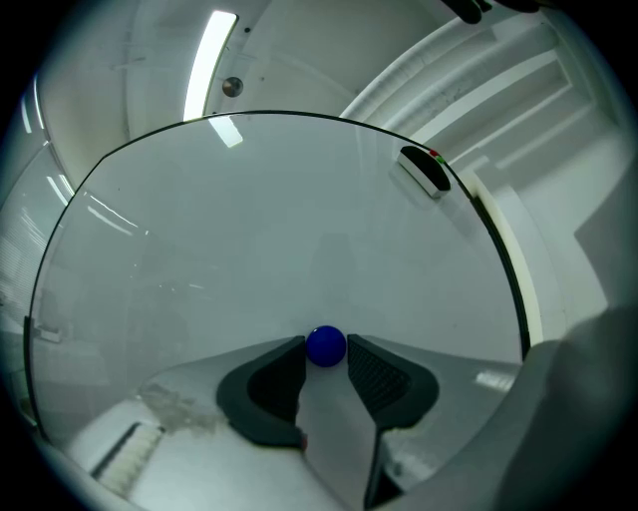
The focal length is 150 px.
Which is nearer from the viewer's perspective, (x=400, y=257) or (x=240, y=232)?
(x=240, y=232)

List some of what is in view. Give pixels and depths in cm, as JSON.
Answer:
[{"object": "small blue magnet", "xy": [326, 346], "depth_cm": 10.0}]

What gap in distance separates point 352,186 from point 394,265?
0.118 meters

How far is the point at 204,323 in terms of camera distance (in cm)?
9.7

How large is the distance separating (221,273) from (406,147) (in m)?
0.362

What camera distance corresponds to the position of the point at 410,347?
0.123 m

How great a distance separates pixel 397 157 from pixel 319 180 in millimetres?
214

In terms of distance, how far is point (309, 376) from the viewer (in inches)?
3.78

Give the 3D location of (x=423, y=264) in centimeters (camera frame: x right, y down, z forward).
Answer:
(12.0, 0.9, 15.9)

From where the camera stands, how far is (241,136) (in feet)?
0.682

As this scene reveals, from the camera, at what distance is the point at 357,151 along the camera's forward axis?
0.780 feet

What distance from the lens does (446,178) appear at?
216 millimetres

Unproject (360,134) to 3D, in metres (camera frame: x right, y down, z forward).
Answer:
(0.087, -0.280, 0.280)

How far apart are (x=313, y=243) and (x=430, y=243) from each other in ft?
0.515

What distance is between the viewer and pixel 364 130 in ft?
0.976

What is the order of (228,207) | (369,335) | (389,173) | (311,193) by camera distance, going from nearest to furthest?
(369,335) < (228,207) < (311,193) < (389,173)

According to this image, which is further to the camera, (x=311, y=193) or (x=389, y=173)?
(x=389, y=173)

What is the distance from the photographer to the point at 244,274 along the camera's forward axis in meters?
0.120
